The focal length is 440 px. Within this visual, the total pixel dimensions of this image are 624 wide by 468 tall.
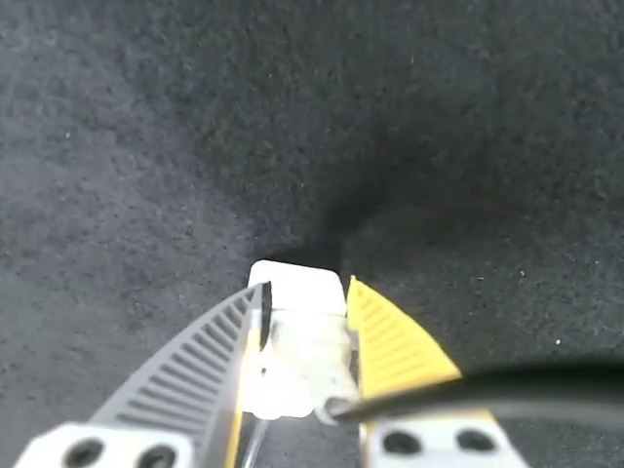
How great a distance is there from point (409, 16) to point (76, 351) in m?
0.150

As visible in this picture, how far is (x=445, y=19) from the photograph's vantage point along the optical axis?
0.109 metres

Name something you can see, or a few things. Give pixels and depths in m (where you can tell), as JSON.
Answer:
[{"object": "black cord", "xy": [487, 389]}, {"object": "worktop", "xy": [147, 146], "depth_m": 0.124}, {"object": "white plug", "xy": [297, 341], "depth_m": 0.113}]

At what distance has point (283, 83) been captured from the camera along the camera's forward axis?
0.116 meters

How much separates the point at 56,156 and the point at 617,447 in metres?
0.232

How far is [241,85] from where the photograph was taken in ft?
0.383

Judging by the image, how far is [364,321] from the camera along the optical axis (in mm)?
111

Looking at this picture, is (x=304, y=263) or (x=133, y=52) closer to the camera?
(x=133, y=52)

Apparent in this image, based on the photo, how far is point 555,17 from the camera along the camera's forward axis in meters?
0.109

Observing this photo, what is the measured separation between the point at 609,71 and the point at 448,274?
7.0 cm

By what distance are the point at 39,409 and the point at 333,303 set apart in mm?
127

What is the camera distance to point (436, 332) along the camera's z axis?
0.500ft

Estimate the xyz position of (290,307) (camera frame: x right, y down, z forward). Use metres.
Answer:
(-0.003, 0.022, 0.124)

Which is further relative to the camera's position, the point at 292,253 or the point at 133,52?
the point at 292,253

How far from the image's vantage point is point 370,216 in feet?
0.437

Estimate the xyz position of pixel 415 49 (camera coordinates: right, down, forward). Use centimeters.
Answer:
(2.9, -4.5, 11.3)

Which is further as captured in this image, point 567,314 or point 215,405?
point 567,314

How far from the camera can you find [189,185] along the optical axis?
129 millimetres
